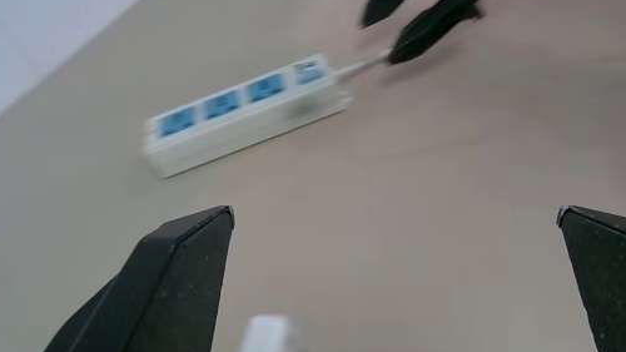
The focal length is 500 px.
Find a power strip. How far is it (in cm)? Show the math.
Position in the image: (299, 94)
Opposite edges: (144, 153), (340, 79)
Size in the image = √((340 − 144)² + (153 − 79)²) = 210 px
True size ≈ 17.6 cm
Distance from the camera = focal length × true size / size in the image = 500 × 17.6 / 210 = 41.9 cm
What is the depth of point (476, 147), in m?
0.355
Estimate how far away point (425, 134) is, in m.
0.378
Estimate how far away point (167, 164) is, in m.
0.422
